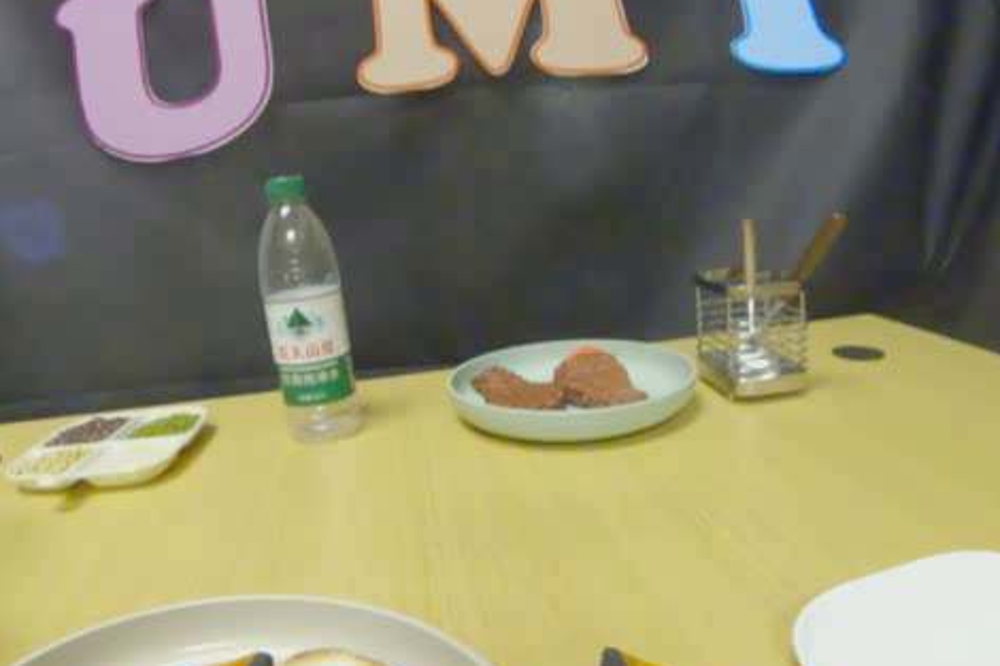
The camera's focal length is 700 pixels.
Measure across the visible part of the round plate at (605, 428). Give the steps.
Physical size ~ 21.1 cm
Edges: (452, 396), (692, 385)
Apparent size = sqrt((692 - 452)**2 + (396 - 385)**2) = 240 px
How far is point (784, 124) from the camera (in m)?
0.79
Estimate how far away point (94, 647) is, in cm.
24.0
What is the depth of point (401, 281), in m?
0.84
